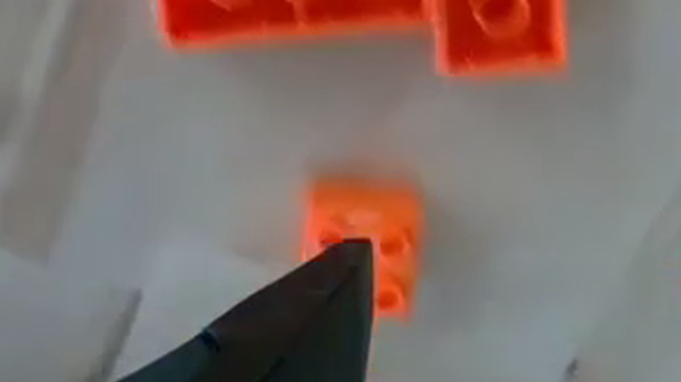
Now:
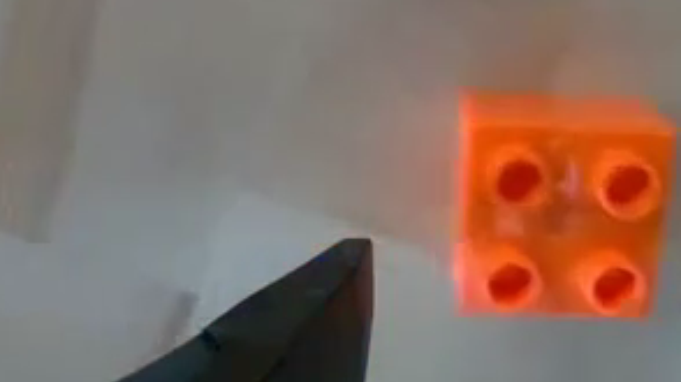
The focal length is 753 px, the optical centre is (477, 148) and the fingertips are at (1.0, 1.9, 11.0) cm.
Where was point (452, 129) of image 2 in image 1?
[301, 204]
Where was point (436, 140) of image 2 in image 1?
[291, 209]
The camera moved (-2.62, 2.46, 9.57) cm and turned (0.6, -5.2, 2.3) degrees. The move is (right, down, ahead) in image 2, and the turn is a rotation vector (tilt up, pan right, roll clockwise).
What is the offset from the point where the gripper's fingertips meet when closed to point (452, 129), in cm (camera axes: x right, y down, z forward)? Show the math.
Same point in image 1: (301, 204)
Lens distortion: small
With the camera's turn undone = (301, 204) rotated by (-0.6, 5.2, -2.3) degrees = (374, 216)
Shift in y = 216 - 129 = 87 px
Pixels from centre = 216 - 148 = 68 px
Depth = (focal length * move down - pixels from centre * move ahead) / shift = (753 * 2.46 - 68 * 9.57) / 87 = (1852.38 - 650.76) / 87 = 1201.62 / 87 = 13.8 cm
Right of the camera = (x - centre x) * depth / focal length = (452 - 477) * 13.8 / 753 = -0.5 cm
Down from the camera = (y - centre y) * depth / focal length = (129 - 148) * 13.8 / 753 = -0.3 cm
From the fingertips = (right, down, depth) - fingertips = (-0.5, -0.3, 13.8) - (1.0, 1.9, 11.0) = (-1.5, -2.2, 2.8) cm
Between the fingers? no
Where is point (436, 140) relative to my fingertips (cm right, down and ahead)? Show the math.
Same point in image 1: (291, 209)
Lens distortion: small
With the camera's turn undone = (291, 209) rotated by (-0.6, 5.2, -2.3) degrees = (365, 222)
Shift in y = 222 - 140 = 82 px
Pixels from centre = 222 - 148 = 74 px
Depth = (focal length * move down - pixels from centre * move ahead) / shift = (753 * 2.46 - 74 * 9.57) / 82 = (1852.38 - 708.18) / 82 = 1144.2 / 82 = 14.0 cm
Right of the camera = (x - centre x) * depth / focal length = (436 - 477) * 14.0 / 753 = -0.8 cm
Down from the camera = (y - centre y) * depth / focal length = (140 - 148) * 14.0 / 753 = -0.1 cm
From the fingertips = (right, down, depth) - fingertips = (-0.8, -0.1, 14.0) - (1.0, 1.9, 11.0) = (-1.8, -2.0, 3.0) cm
Between the fingers? no
